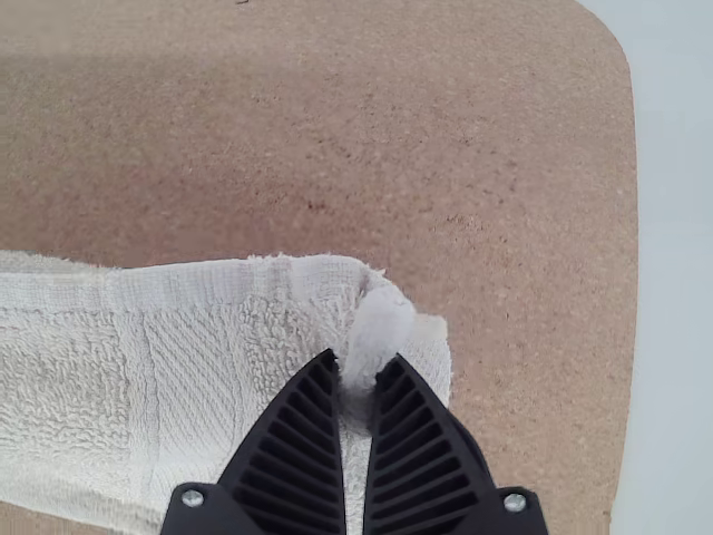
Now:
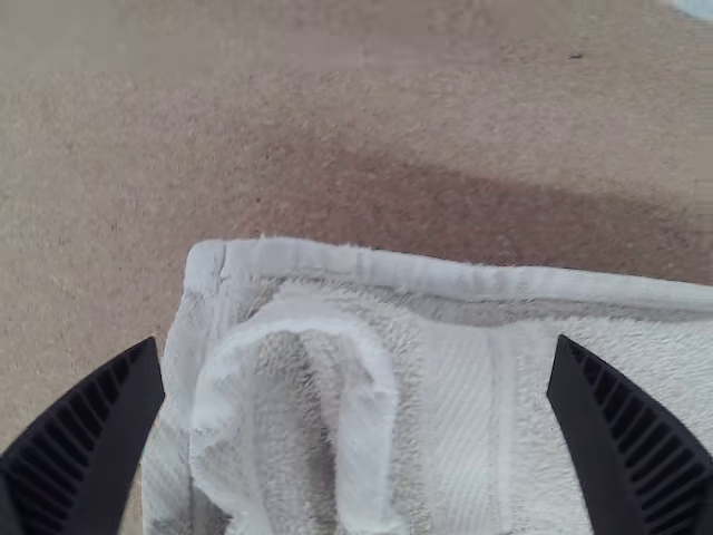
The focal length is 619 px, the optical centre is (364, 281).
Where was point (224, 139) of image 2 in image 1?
out of view
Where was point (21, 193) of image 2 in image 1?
out of view
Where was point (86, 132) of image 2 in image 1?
out of view
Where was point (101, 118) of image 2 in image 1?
out of view
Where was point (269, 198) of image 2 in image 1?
out of view
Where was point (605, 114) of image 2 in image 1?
[247, 45]
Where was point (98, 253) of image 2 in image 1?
out of view
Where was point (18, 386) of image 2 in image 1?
out of view
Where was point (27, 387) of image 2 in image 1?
out of view
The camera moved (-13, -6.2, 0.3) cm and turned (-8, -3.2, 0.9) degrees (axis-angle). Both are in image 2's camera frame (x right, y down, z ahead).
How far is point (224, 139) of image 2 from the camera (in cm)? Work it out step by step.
Same point in image 1: out of view, so can't triangulate
Estimated depth ~ 21.2 cm
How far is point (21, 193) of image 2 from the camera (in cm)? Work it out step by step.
Same point in image 1: out of view, so can't triangulate
Estimated depth ~ 21.0 cm
